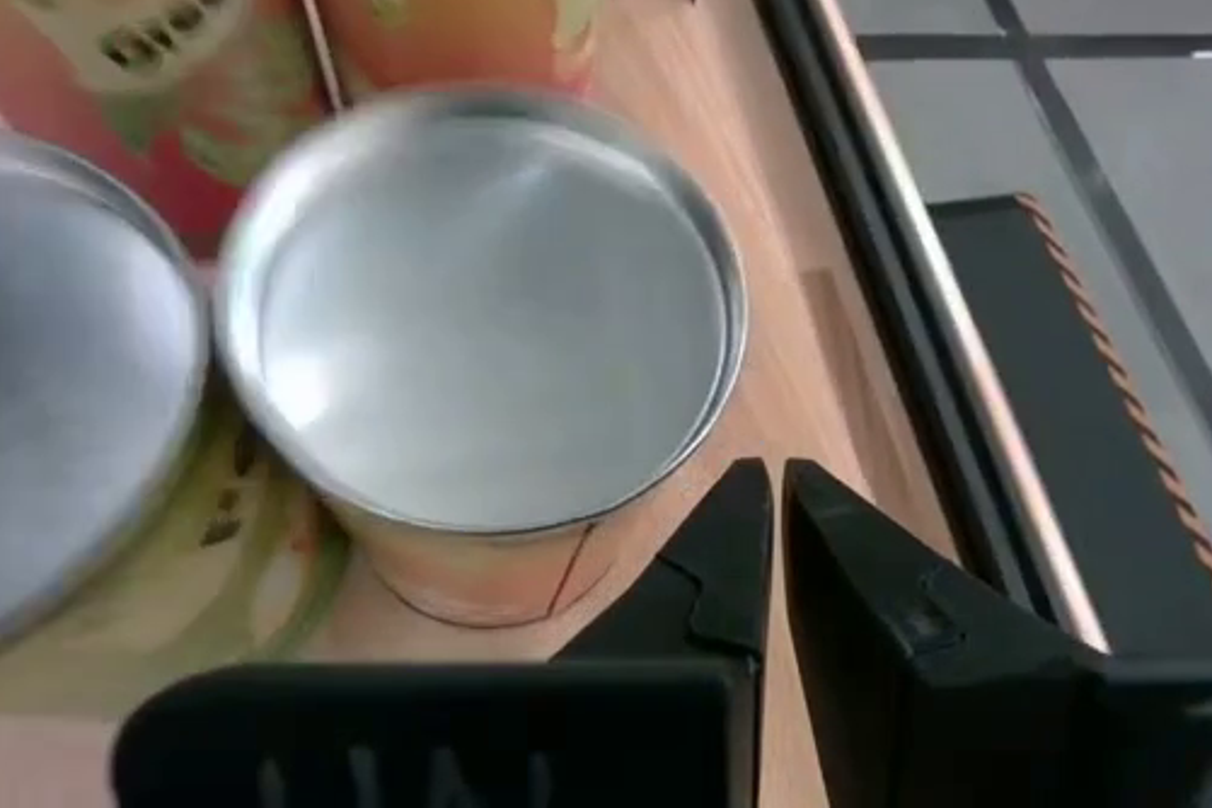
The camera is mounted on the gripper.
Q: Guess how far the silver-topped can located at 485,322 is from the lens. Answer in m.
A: 0.109
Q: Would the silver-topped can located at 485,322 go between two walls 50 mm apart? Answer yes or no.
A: No
